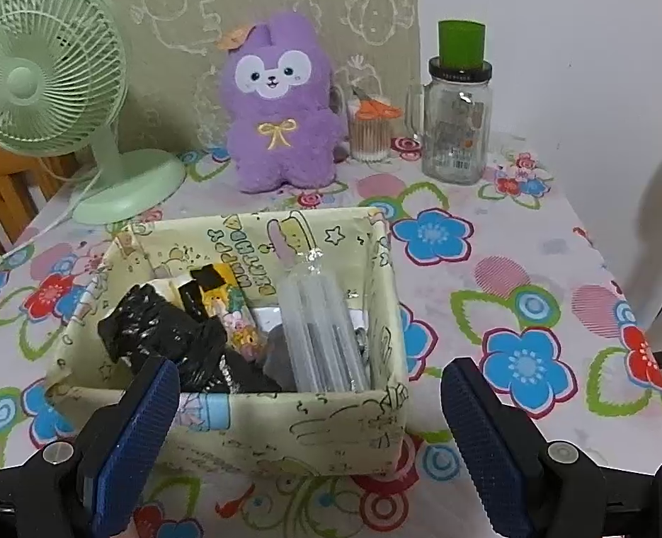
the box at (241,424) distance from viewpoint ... 19 cm.
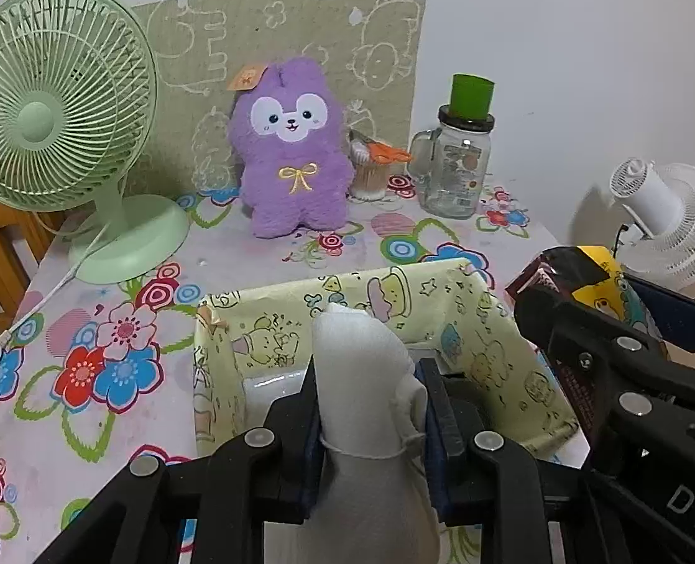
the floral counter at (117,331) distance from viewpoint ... 33 cm.
